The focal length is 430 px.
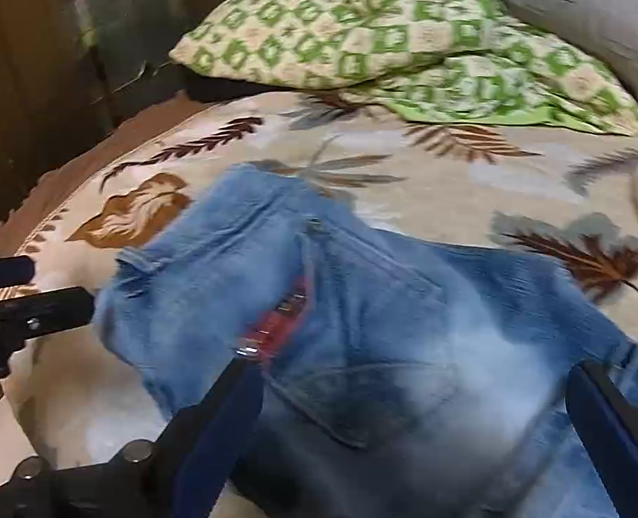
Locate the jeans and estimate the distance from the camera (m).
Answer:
(403, 365), 0.219 m

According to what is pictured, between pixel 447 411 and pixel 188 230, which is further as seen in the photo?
pixel 188 230

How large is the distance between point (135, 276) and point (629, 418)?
236mm

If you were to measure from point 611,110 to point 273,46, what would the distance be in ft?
1.482

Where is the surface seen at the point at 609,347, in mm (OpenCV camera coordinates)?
(158, 52, 194)

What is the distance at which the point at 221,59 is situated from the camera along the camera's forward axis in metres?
0.569

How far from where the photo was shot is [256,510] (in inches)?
7.85

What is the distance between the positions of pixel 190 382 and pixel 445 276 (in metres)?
0.151

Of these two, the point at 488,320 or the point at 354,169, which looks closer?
the point at 488,320

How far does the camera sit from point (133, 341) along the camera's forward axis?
21.3 cm

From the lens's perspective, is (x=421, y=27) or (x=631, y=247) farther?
(x=421, y=27)

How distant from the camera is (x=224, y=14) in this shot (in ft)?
1.866

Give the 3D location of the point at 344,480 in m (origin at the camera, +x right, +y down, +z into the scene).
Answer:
(0.007, 0.099, 0.173)

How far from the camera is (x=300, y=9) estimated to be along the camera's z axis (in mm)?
531

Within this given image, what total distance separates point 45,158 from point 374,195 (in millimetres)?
856

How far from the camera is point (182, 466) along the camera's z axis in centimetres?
7.4

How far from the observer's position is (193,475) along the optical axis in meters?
0.076

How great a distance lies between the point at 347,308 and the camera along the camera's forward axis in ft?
0.781
